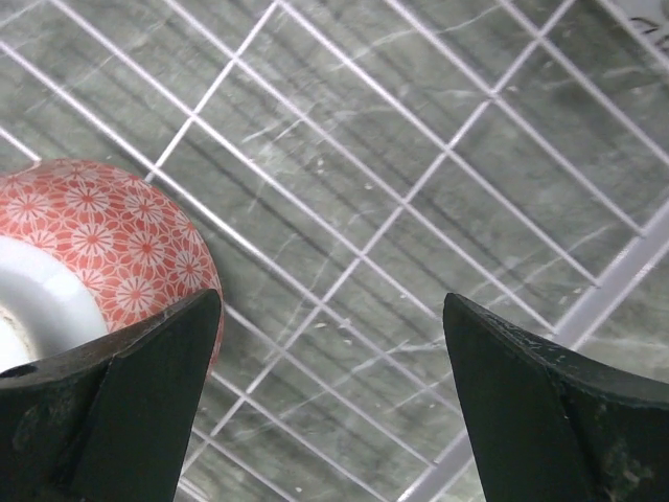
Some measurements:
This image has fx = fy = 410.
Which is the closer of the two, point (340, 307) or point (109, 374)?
point (109, 374)
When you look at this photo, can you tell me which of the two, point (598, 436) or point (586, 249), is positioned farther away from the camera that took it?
point (586, 249)
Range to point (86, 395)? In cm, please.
6.9 centimeters
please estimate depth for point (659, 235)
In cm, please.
21.0 centimeters
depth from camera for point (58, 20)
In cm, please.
18.8 centimeters
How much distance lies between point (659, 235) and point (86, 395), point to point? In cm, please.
25.6 centimeters
